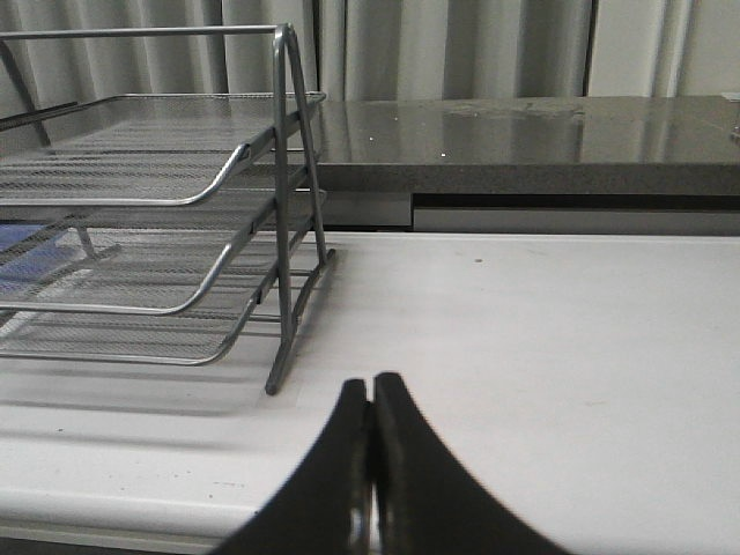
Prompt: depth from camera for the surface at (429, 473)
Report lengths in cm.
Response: The surface at (429, 473) lies at roughly 7.6cm from the camera.

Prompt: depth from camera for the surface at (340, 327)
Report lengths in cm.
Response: The surface at (340, 327) lies at roughly 53.9cm from the camera.

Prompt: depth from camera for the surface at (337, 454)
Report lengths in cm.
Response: The surface at (337, 454) lies at roughly 8.2cm from the camera.

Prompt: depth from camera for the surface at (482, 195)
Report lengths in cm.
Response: The surface at (482, 195) lies at roughly 74.1cm from the camera.

